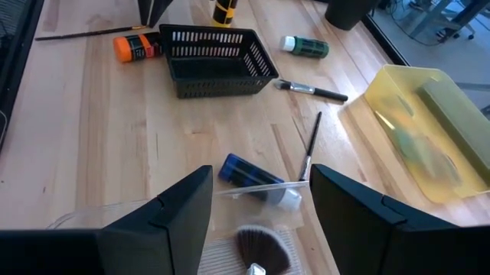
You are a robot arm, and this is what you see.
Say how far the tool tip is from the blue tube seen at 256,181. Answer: roughly 182 mm
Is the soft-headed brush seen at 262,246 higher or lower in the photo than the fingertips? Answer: lower
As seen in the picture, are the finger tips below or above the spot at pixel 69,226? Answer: above
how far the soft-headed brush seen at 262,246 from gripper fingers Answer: roughly 182 mm
